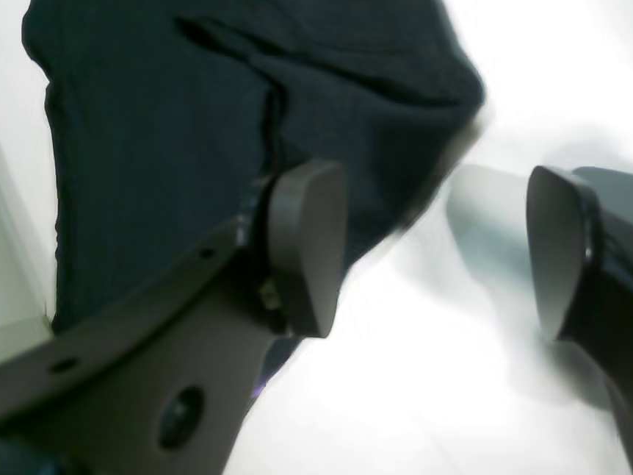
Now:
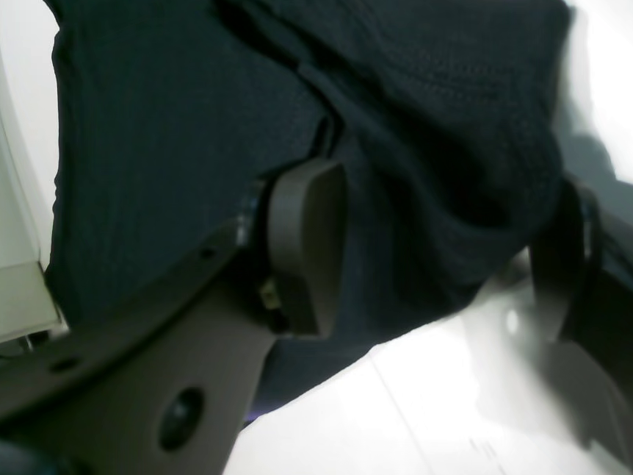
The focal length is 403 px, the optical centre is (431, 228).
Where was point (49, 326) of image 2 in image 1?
hidden
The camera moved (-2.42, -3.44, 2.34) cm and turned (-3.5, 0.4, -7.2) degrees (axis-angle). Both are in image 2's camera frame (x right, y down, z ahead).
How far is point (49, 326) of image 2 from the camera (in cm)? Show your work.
In image 1: hidden, so can't triangulate
Depth by eye ≈ 61.2 cm
